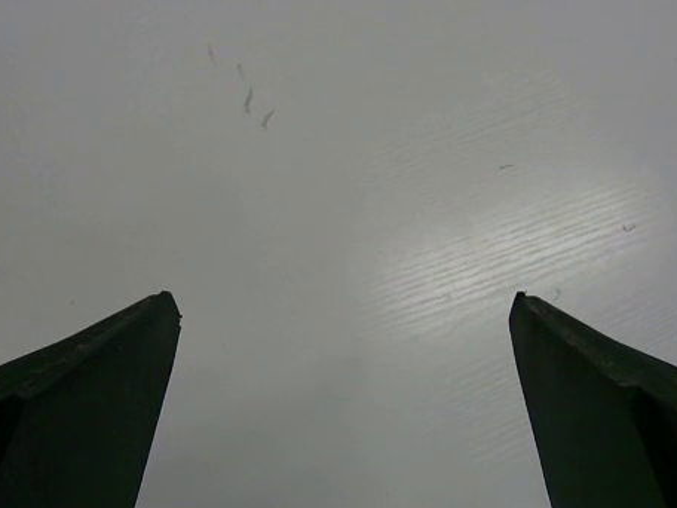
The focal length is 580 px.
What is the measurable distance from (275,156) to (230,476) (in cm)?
19.2

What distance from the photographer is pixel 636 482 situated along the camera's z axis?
0.08 metres

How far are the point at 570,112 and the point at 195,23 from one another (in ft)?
0.84

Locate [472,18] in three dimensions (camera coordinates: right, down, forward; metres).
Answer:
(0.092, -0.160, 0.386)

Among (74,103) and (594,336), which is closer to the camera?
(594,336)

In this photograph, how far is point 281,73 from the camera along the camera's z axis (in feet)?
1.24

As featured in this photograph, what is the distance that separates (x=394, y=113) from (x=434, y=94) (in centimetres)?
3.0

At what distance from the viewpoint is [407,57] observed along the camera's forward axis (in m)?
0.38

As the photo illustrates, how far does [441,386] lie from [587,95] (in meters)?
0.22

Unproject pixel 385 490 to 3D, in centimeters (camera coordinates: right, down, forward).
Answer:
(2.8, 13.7, 34.0)

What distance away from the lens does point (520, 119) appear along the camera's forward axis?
37.6cm

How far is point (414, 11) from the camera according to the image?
38.6 cm

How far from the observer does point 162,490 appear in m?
0.34

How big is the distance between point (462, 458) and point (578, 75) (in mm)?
261

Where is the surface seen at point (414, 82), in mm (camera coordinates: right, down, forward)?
(51, -113, 378)

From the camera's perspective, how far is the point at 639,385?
84mm

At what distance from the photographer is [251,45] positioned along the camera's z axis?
1.243 feet

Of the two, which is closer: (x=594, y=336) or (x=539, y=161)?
(x=594, y=336)

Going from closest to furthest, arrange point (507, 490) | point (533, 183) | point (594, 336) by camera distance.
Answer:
point (594, 336) < point (507, 490) < point (533, 183)

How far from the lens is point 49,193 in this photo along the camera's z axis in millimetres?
361

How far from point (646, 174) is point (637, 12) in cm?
11.8

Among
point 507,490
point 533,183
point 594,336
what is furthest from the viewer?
point 533,183

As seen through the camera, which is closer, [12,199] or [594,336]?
[594,336]
